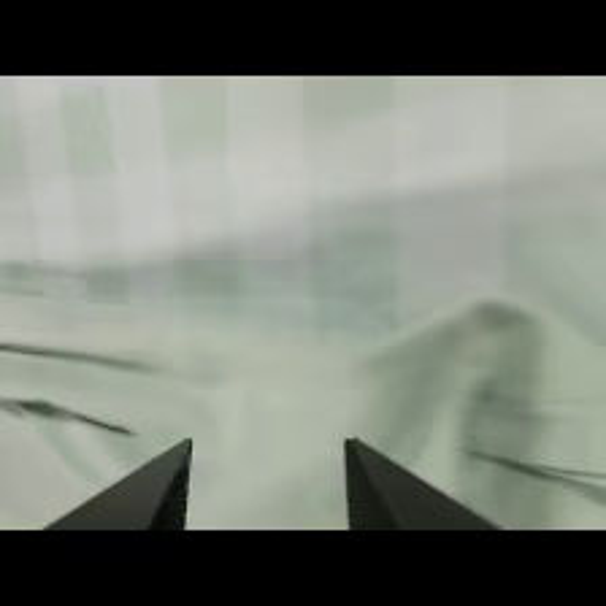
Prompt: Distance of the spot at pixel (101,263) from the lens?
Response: 35.1 cm

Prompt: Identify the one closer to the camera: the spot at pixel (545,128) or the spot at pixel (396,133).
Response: the spot at pixel (545,128)

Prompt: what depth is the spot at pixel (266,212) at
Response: 27.2 cm

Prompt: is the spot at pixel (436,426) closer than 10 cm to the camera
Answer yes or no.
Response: no

